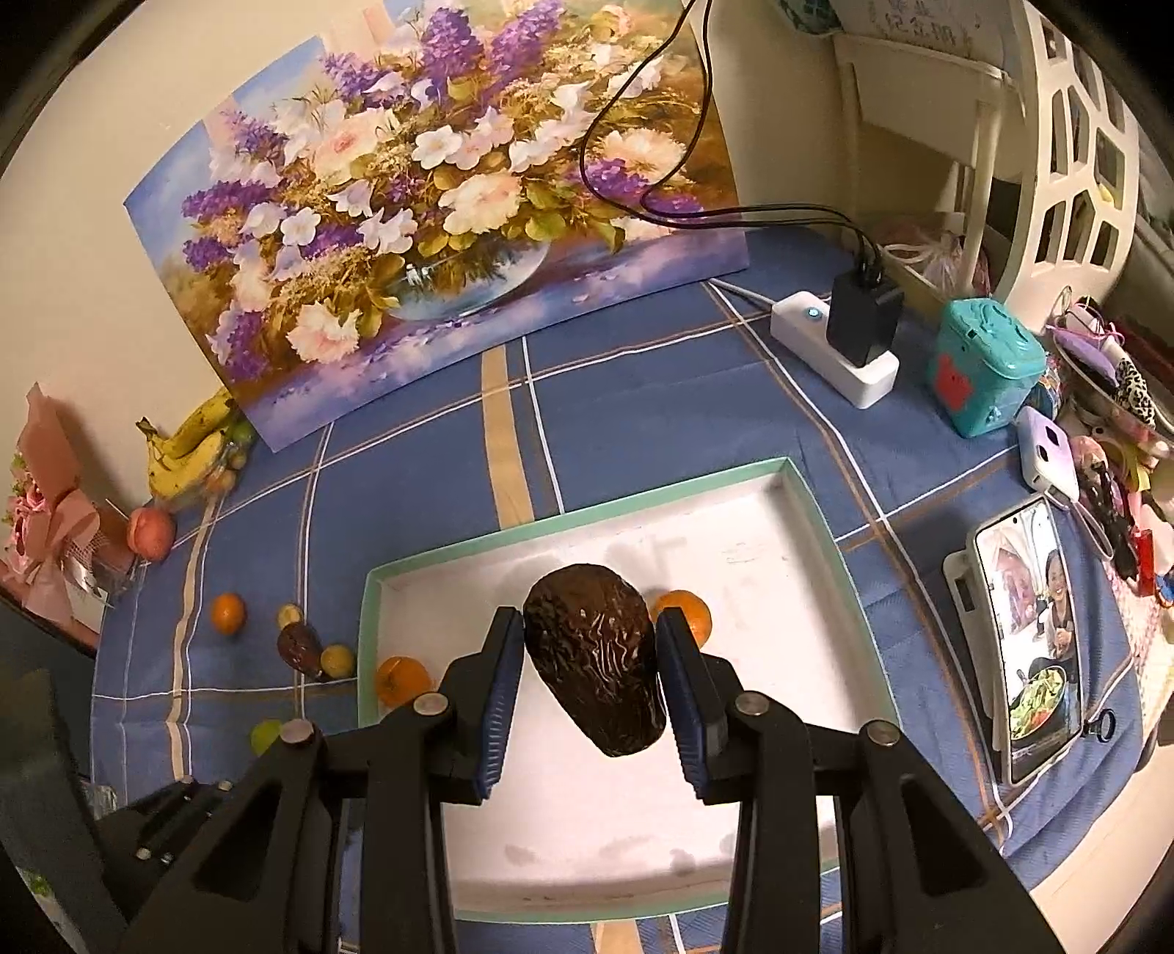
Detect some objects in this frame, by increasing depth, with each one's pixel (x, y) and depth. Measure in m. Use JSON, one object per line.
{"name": "white tray", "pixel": [569, 830], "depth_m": 0.198}
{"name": "orange fruit", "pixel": [697, 613], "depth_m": 0.221}
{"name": "green lime", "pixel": [265, 732], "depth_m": 0.234}
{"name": "orange fruit", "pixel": [398, 679], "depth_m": 0.239}
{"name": "black power adapter", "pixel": [863, 315], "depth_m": 0.241}
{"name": "orange fruit", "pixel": [228, 613], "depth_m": 0.314}
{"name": "white power strip", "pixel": [798, 321], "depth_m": 0.316}
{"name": "green lime", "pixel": [242, 434], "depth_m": 0.454}

